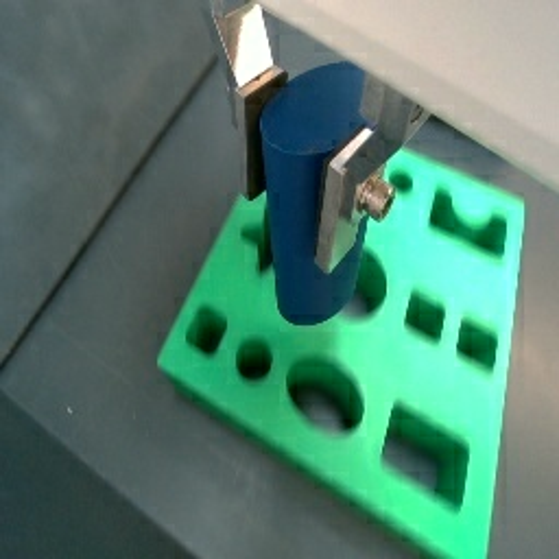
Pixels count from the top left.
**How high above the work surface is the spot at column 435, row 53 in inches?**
9.7in

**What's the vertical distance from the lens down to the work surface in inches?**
11.3in

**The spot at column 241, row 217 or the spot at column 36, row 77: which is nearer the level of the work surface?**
the spot at column 241, row 217

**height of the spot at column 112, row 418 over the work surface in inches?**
0.0in

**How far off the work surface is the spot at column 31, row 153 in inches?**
2.5in

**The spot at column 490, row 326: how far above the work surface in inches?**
1.9in

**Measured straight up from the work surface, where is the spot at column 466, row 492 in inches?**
1.9in

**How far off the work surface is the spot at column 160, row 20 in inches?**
2.2in

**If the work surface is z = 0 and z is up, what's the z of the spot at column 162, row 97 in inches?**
0.7in

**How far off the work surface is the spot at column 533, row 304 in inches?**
0.0in

